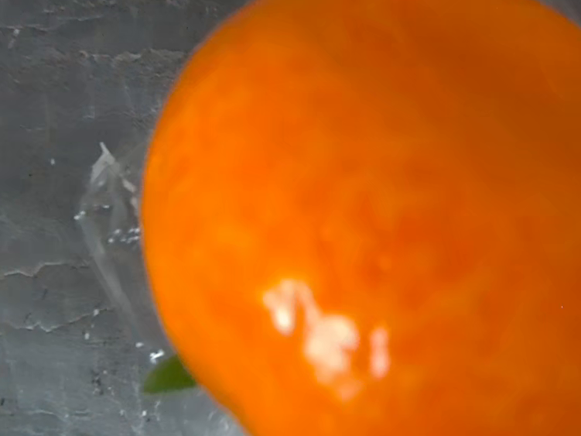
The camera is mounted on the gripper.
What's the distance to point column 13, row 314 from the camera position in millimeters? -> 239
I'm checking: point column 130, row 283 further than 100 mm from the camera? Answer yes or no. -> yes
Tell me if point column 63, row 102 is nearer to the camera than 140 mm. Answer yes or no. -> no
How much distance separates the camera from point column 137, row 272 in millimeters? -> 213
Any idea how far point column 119, row 5 is from point column 58, row 125 in millimeters? -> 51
What's the z-distance of point column 58, row 125 from the camera in millimeters? -> 225
how far point column 93, row 17 from point column 130, row 283
(Unit: millimeters) -> 97
I'd like the distance from the camera to point column 119, row 5. (Unit: millimeters) -> 210
